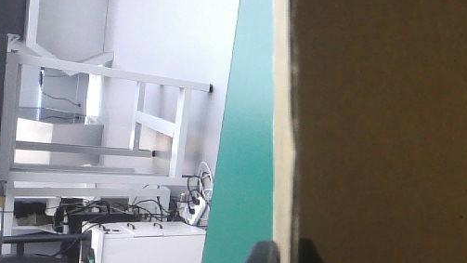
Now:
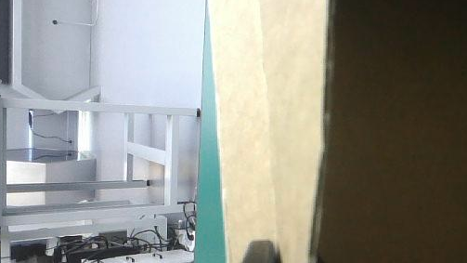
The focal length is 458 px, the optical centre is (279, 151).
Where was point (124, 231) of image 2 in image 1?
[126, 199]
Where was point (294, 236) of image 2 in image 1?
moved
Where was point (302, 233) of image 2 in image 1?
moved
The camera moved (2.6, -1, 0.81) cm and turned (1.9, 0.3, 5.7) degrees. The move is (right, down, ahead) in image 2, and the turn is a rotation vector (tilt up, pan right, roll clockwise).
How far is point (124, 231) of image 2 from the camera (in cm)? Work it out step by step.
Match in image 1: (126, 199)
Lens distortion: small
Corrected for the turn = (126, 199) rotated by (-1.9, -0.3, -5.7) degrees = (129, 230)
Disparity in x = 129 - 124 = 5 px, too small to triangulate
Depth by eye ≈ 264.9 cm
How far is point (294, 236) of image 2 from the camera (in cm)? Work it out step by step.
Match in image 1: it moved, so can't triangulate
Depth by eye ≈ 8.8 cm
